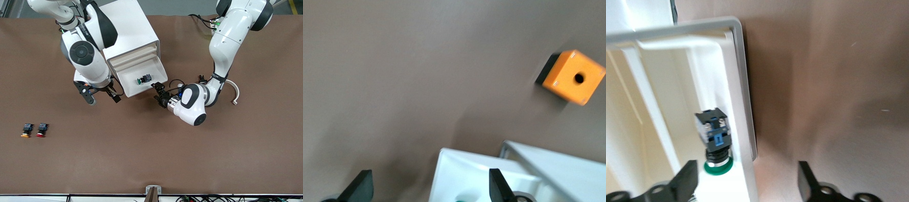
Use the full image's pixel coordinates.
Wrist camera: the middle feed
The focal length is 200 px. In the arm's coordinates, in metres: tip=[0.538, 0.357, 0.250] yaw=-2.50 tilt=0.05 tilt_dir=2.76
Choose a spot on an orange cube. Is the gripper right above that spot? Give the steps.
Orange cube: at (573, 76)
Spot straight below the gripper: (434, 109)
Offset right in the image ≈ 0.254 m
Offset up in the image ≈ 0.069 m
Image right, in the arm's axes = (cos(yaw), sin(yaw)) = (cos(-2.50), sin(-2.50)) = (-0.801, -0.598)
Image up, in the arm's axes = (-sin(yaw), cos(yaw)) = (0.598, -0.801)
Move = offset right × image right + offset up × image up = 0.254 × (-0.801, -0.598) + 0.069 × (0.598, -0.801) = (-0.162, -0.207) m
New position = tip + move = (0.538, 0.357) + (-0.162, -0.207) = (0.376, 0.150) m
Distance to move = √((-0.162)² + (-0.207)²) = 0.263 m
Lined up (within 0.02 m)? 0.263 ≥ 0.02, so no
